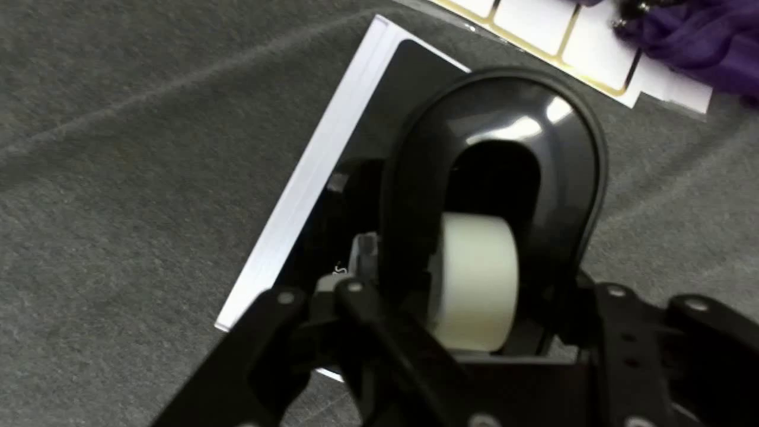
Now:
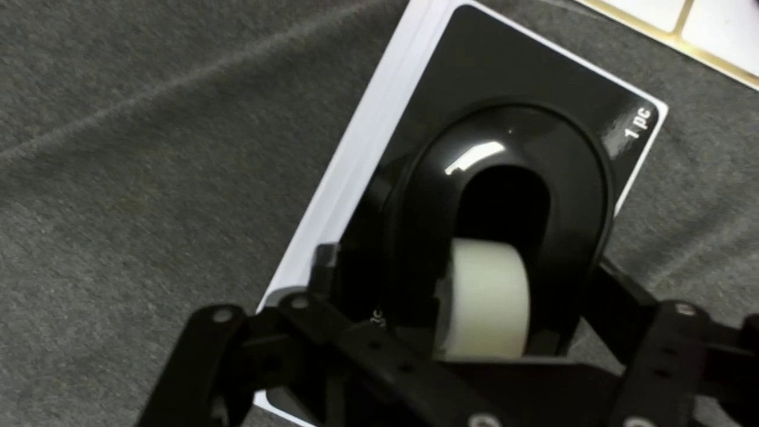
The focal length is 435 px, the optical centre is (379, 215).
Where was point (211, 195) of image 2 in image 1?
[206, 173]
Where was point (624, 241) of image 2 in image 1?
hidden
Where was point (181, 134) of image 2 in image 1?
[181, 124]
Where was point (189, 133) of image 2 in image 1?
[188, 123]
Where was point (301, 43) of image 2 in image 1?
[278, 54]
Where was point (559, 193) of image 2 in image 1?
moved
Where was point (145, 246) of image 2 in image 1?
[152, 213]
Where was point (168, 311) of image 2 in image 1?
[171, 264]
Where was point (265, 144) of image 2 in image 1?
[250, 133]
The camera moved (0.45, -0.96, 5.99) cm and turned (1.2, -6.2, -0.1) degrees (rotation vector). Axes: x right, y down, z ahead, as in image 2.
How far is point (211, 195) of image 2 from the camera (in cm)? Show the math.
Same point in image 1: (206, 173)
Lens distortion: small
Corrected for the turn = (206, 173) rotated by (-1.2, 6.2, 0.1) degrees = (259, 183)
Disparity in x = 259 - 211 = 48 px
Pixels from centre = 259 - 379 = -120 px
Depth = (focal length * move right - pixels from centre * move ahead) / disparity = (435 * 0.45 - (-120) * 5.99) / 48 = (195.75 - (-718.8)) / 48 = 914.55 / 48 = 19.1 cm
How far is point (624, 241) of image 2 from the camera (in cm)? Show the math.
Same point in image 1: hidden, so can't triangulate
Estimated depth ≈ 20.3 cm
